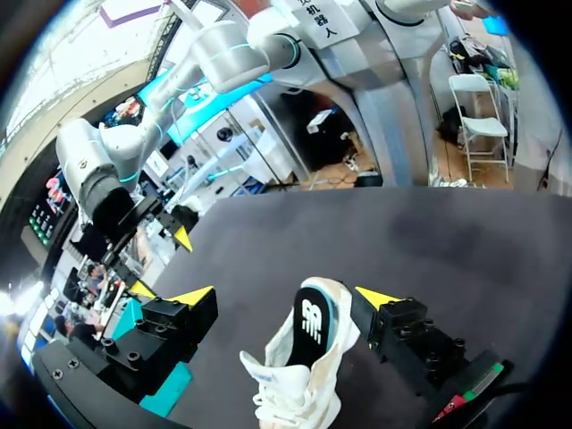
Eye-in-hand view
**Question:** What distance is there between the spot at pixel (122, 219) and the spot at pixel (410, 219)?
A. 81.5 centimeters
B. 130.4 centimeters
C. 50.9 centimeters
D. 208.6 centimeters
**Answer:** C.

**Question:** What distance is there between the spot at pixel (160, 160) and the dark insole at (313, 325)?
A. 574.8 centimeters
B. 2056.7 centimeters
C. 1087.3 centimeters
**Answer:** A.

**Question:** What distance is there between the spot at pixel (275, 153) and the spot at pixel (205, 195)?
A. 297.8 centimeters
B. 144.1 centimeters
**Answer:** A.

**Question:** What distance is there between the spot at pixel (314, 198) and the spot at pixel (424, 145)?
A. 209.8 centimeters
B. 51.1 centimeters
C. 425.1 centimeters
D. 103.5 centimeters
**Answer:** B.

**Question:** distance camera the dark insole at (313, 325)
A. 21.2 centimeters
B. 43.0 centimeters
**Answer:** A.

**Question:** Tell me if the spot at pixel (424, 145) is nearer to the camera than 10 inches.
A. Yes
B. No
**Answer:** B.

